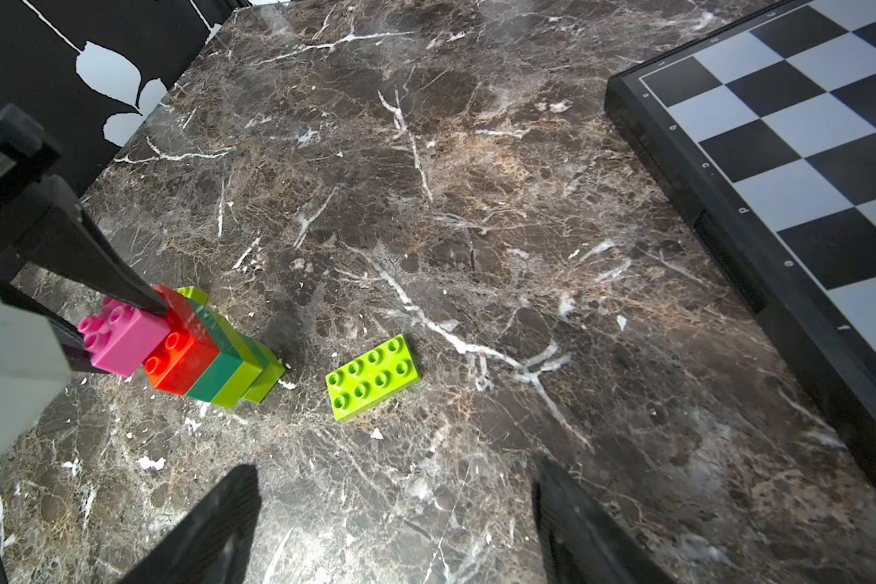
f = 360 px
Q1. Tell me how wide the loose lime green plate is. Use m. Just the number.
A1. 0.033

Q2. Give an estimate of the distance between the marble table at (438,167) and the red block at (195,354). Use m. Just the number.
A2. 0.232

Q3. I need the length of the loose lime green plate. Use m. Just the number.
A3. 0.064

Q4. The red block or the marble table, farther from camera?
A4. marble table

